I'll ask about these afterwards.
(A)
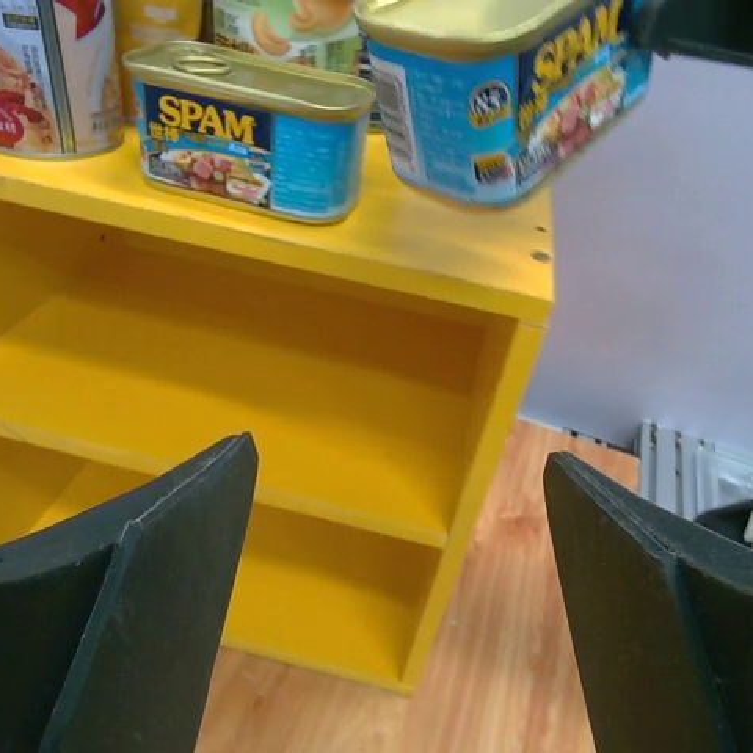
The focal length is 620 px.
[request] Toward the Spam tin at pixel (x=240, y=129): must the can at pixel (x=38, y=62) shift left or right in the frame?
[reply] right
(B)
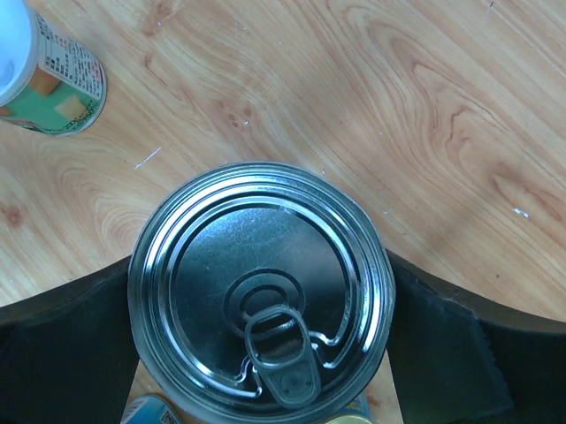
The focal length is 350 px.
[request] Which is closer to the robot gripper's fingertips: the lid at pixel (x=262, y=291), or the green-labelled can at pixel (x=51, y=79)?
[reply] the lid
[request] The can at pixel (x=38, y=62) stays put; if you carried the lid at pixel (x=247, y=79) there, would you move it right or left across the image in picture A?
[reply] left
